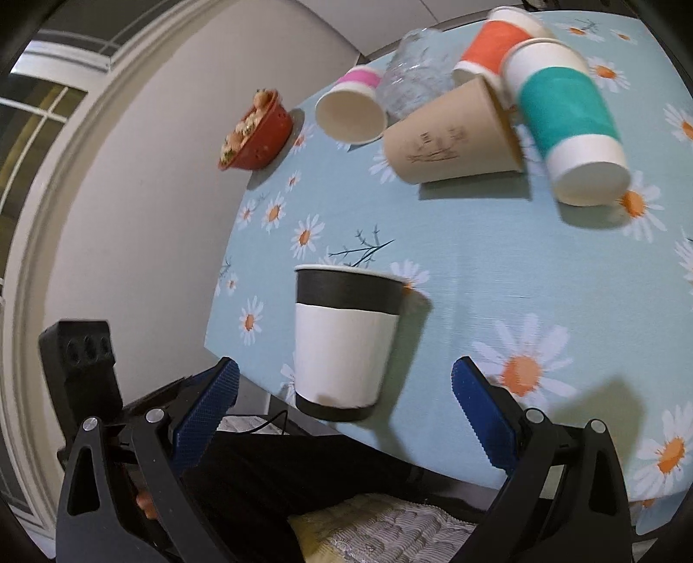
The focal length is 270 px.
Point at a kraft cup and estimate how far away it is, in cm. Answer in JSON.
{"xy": [347, 309], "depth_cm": 14.4}
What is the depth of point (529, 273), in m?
0.129
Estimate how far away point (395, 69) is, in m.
0.170
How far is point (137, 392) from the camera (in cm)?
52.3
